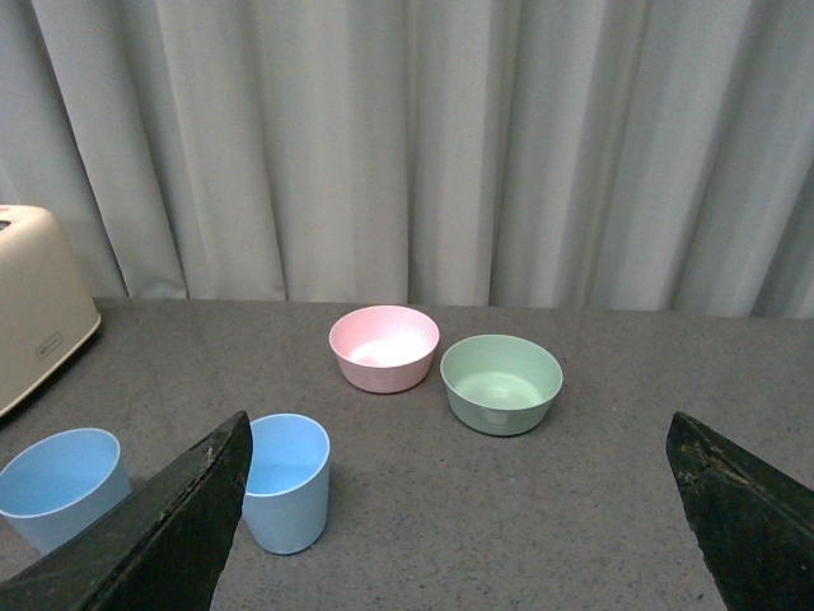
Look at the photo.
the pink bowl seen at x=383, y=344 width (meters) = 0.113
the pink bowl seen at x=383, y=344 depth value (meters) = 0.609
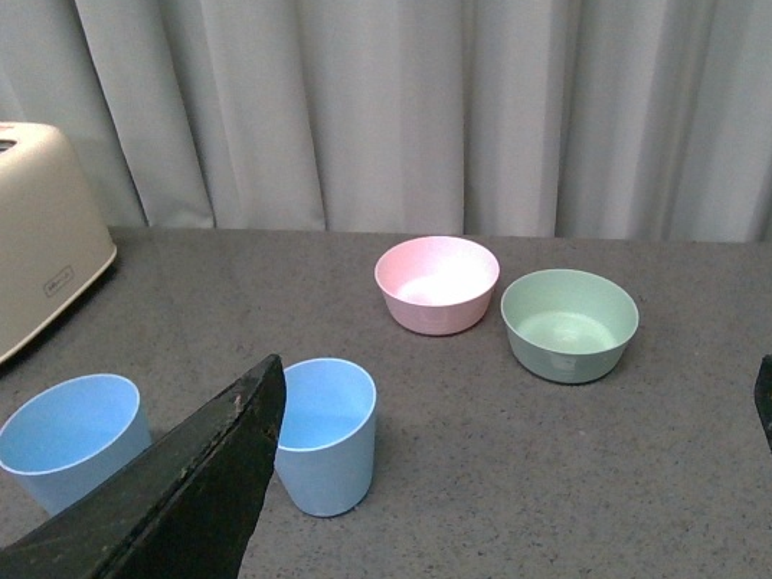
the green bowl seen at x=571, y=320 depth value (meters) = 0.550
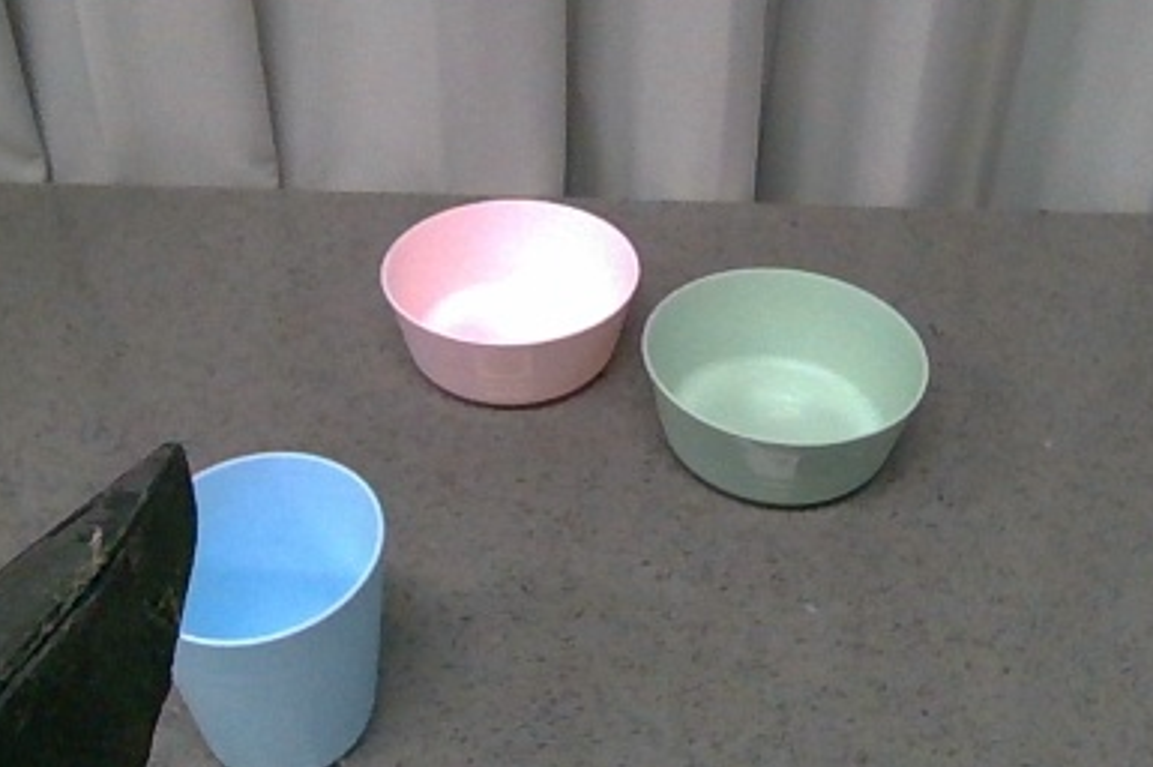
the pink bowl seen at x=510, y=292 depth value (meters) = 0.611
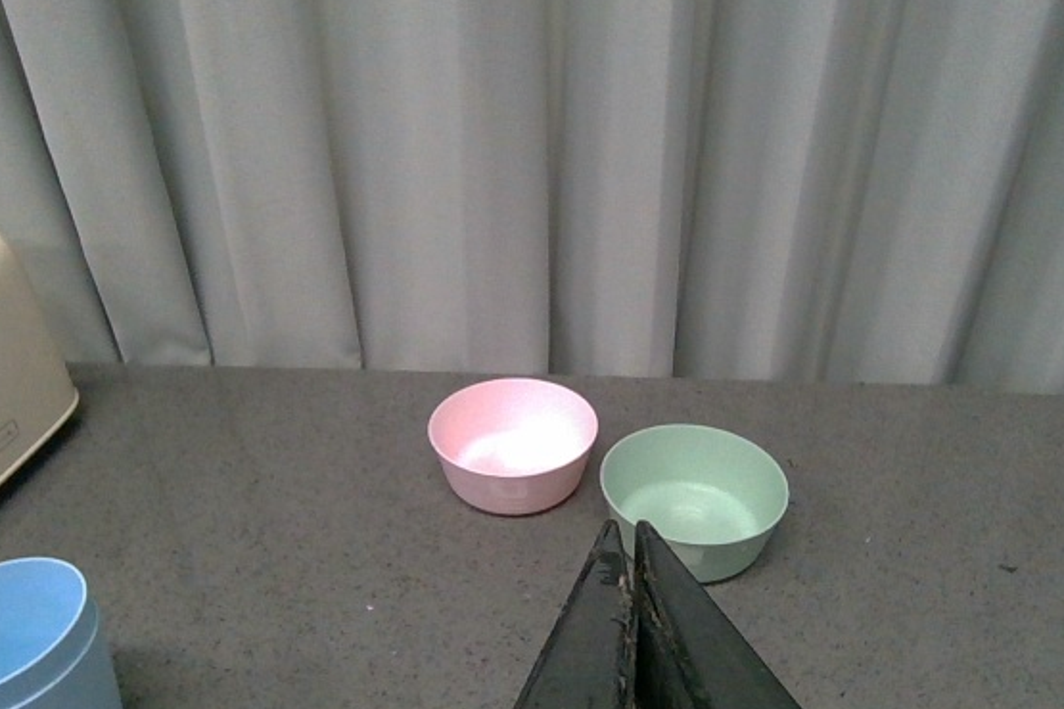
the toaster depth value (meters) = 0.543
